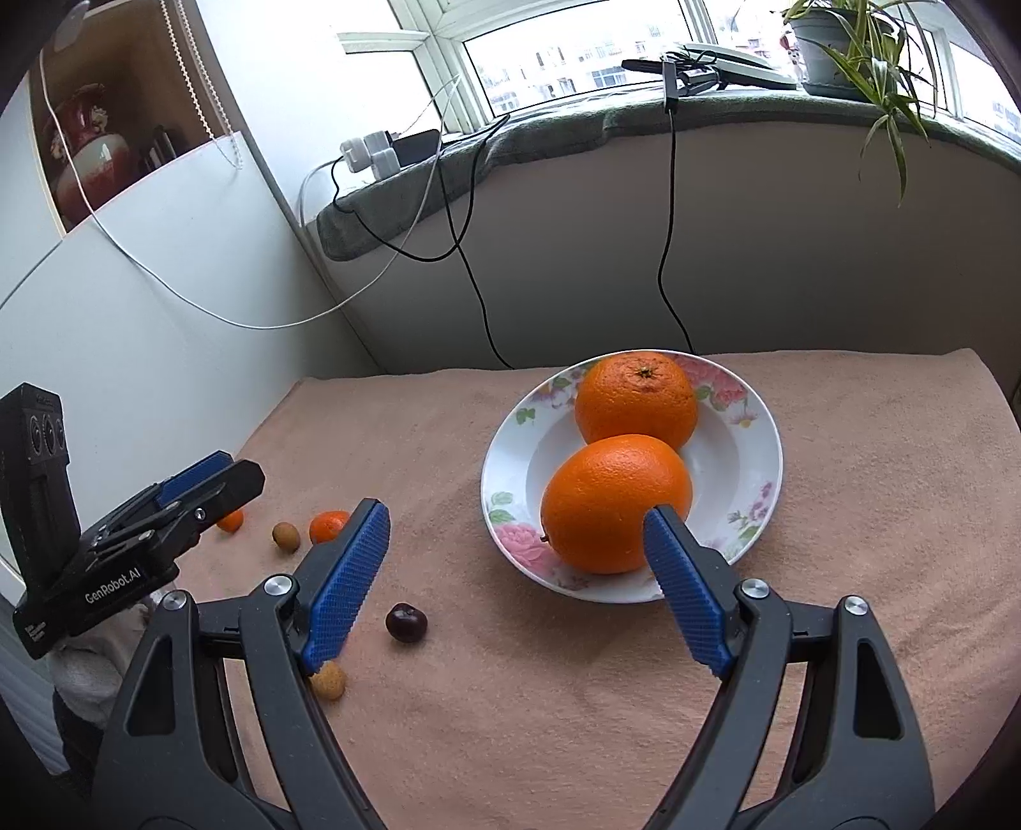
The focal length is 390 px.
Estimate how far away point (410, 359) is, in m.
0.62
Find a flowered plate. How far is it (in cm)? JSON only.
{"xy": [732, 456], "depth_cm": 20.3}
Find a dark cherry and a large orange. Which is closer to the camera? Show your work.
Dark cherry: at (406, 624), depth ≈ 19.7 cm
Large orange: at (597, 500), depth ≈ 15.8 cm
Comparison: 15.8 < 19.7
Closer to the camera: large orange
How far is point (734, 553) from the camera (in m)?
0.15
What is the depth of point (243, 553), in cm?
30.3
